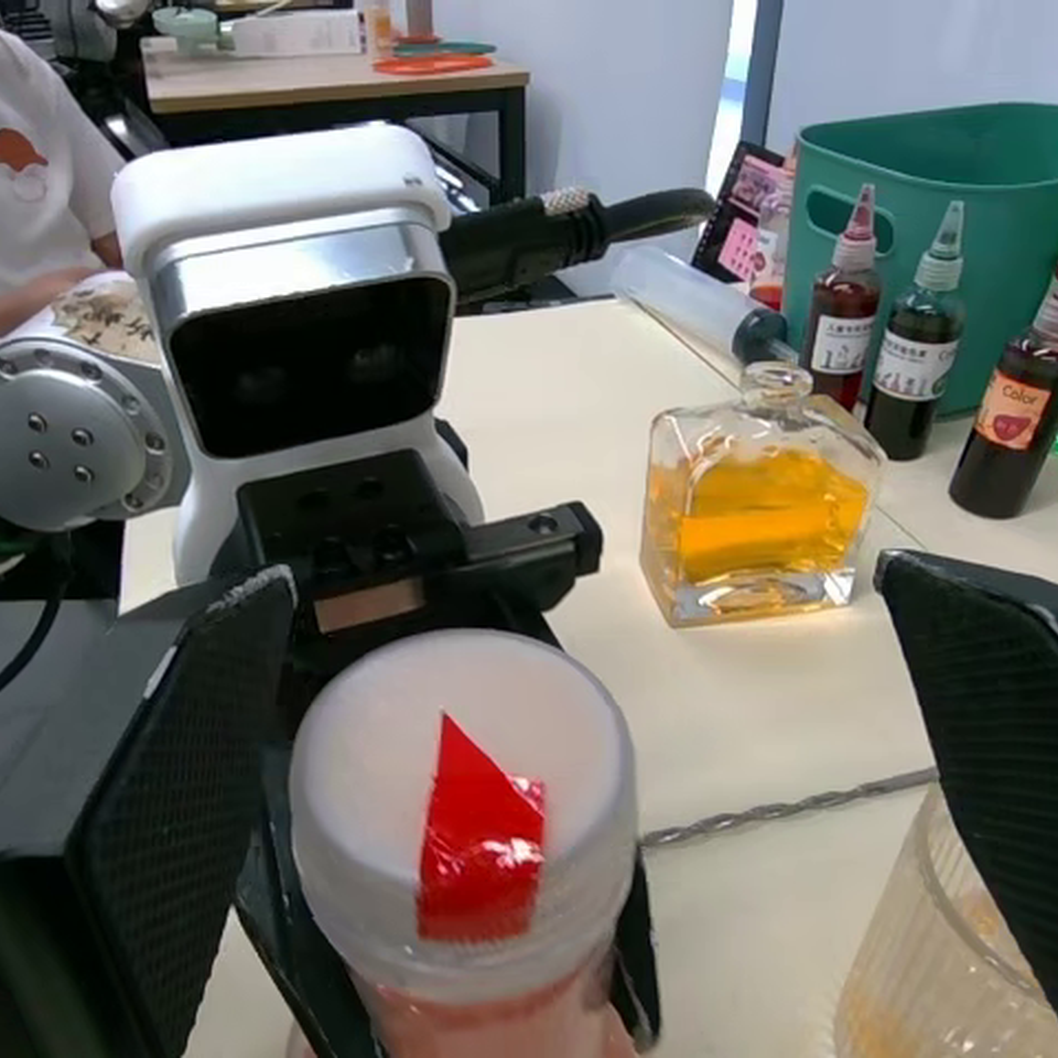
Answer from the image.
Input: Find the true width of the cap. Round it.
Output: 4 centimeters
